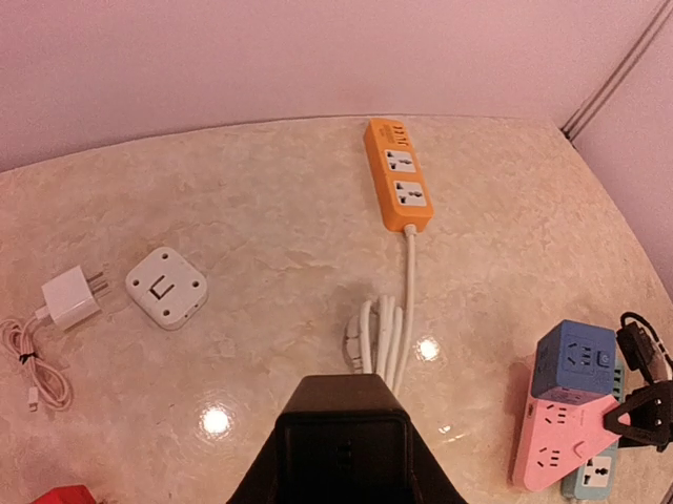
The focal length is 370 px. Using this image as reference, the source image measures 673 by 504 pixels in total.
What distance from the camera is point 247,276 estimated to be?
33.5 centimetres

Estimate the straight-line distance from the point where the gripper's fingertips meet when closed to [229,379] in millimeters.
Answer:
215

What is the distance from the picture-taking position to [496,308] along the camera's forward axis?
390mm

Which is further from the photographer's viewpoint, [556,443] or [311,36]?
[311,36]

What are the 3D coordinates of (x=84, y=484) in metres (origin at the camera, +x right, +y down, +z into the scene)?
(-0.197, 0.180, 0.201)

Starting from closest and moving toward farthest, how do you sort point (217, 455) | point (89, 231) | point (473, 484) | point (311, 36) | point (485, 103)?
point (217, 455) < point (473, 484) < point (89, 231) < point (311, 36) < point (485, 103)

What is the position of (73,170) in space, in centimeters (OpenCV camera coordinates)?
(-29.9, -9.3, 34.0)

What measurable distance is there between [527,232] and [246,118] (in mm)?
404

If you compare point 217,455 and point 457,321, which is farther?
point 457,321

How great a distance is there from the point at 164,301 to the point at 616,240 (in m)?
0.70

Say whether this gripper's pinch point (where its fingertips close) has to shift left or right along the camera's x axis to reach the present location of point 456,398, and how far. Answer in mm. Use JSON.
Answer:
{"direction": "right", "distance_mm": 112}

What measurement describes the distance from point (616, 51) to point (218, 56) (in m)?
0.76

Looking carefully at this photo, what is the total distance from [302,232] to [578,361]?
286 millimetres

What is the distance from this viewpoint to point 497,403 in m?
0.33

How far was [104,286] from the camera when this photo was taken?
28.6 centimetres

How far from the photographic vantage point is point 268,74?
0.39 metres

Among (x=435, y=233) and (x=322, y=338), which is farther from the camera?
(x=435, y=233)

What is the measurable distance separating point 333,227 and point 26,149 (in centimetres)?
38.0

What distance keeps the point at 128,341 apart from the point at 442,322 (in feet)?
0.97

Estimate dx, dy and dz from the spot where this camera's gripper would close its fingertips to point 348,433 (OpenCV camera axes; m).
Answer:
(0.001, -0.018, -0.033)

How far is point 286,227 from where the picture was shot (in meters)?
0.37

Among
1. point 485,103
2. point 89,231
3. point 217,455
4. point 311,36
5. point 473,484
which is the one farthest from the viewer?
point 485,103

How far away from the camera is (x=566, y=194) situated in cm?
55.7

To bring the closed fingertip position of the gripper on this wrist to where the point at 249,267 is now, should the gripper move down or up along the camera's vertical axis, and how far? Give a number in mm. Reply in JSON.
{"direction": "up", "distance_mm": 37}

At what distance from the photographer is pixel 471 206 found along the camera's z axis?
0.46m

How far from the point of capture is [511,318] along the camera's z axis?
388 mm

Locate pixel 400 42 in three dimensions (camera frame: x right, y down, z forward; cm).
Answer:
(7.9, -26.4, 41.2)
